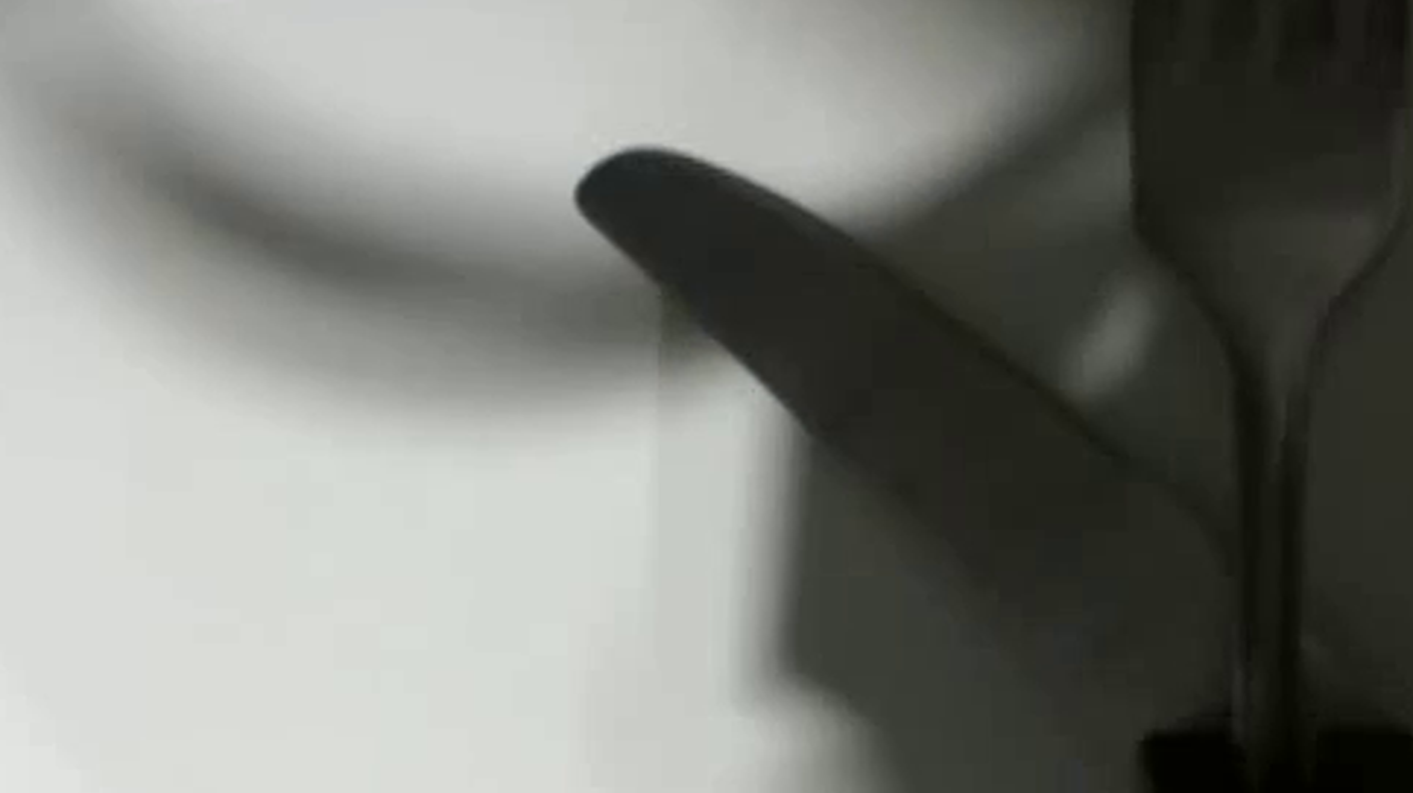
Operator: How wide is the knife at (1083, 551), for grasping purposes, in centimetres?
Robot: Close to 1.6 centimetres.
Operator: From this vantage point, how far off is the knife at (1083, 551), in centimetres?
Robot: Roughly 18.3 centimetres.
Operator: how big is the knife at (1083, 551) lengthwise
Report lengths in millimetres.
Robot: 66 millimetres, roughly.
